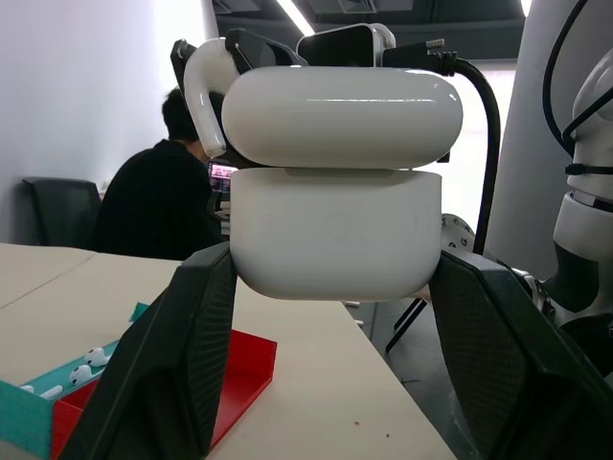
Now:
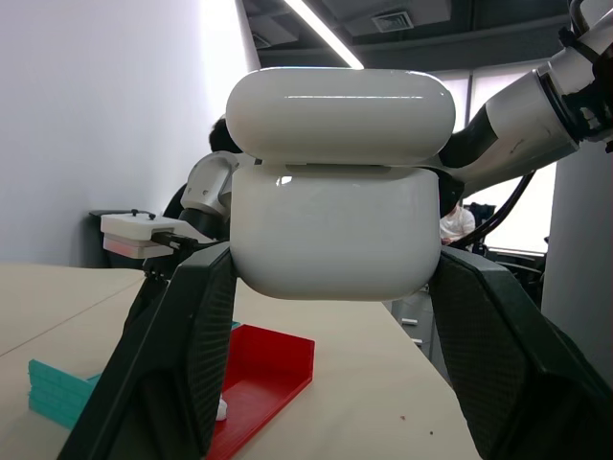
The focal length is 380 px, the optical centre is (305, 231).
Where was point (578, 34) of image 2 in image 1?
moved
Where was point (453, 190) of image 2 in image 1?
hidden
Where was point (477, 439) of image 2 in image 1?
on the gripper
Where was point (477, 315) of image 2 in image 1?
on the gripper
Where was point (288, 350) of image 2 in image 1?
[251, 351]
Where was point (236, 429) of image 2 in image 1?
hidden
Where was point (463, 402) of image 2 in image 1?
on the gripper
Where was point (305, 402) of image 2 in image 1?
[266, 404]
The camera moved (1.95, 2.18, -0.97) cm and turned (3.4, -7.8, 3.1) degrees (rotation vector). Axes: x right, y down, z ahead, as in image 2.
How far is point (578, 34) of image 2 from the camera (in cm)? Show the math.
Match in image 1: it moved, so can't triangulate
Estimated depth ≈ 27.8 cm
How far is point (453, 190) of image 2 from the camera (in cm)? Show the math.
Match in image 1: hidden, so can't triangulate
Estimated depth ≈ 32.2 cm
